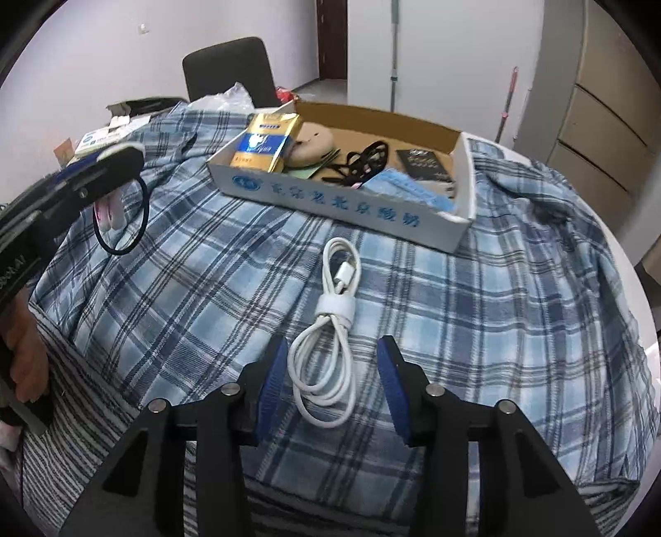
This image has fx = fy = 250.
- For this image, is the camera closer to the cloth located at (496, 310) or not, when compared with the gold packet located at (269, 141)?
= yes
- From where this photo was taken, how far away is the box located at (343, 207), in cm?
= 19.7
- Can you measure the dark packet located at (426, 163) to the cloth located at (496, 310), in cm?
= 16.2
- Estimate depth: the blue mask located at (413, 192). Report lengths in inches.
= 7.5
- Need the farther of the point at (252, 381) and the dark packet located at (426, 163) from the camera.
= dark packet located at (426, 163)
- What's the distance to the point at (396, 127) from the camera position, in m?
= 0.285
